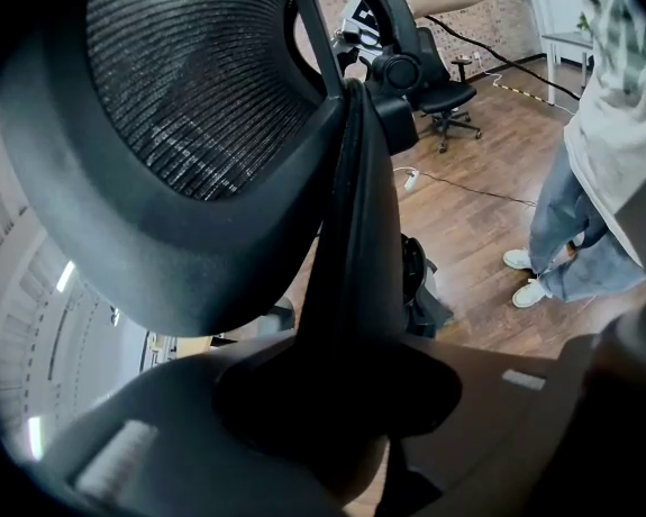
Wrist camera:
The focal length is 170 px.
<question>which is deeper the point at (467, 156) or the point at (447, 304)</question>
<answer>the point at (467, 156)</answer>
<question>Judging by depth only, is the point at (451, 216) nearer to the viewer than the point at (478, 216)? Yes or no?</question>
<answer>no</answer>
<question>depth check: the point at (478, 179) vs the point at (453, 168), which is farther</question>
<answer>the point at (453, 168)</answer>
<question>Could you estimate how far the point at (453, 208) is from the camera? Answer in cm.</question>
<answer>about 96.5 centimeters</answer>
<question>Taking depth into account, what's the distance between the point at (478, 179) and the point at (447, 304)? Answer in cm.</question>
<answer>about 96.4 centimeters</answer>
